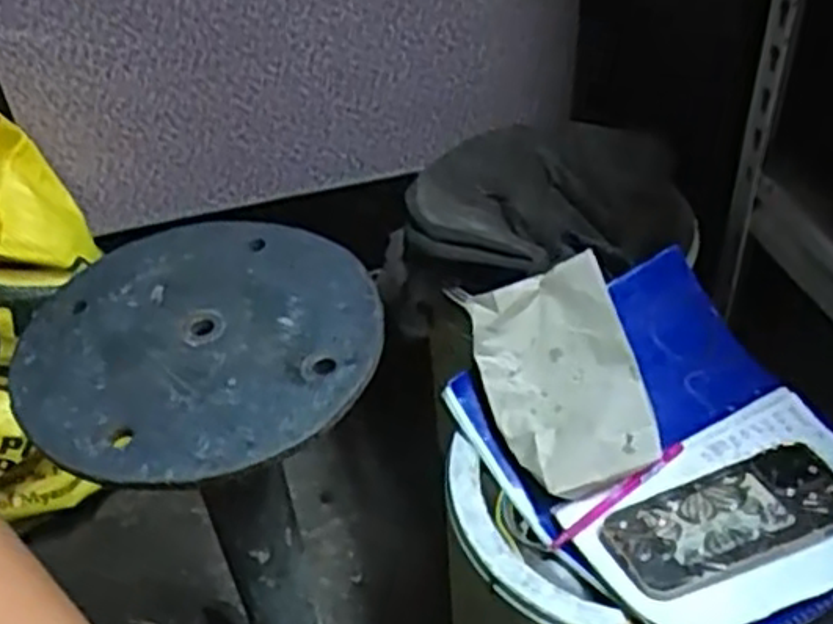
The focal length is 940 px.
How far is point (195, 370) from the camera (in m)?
0.546
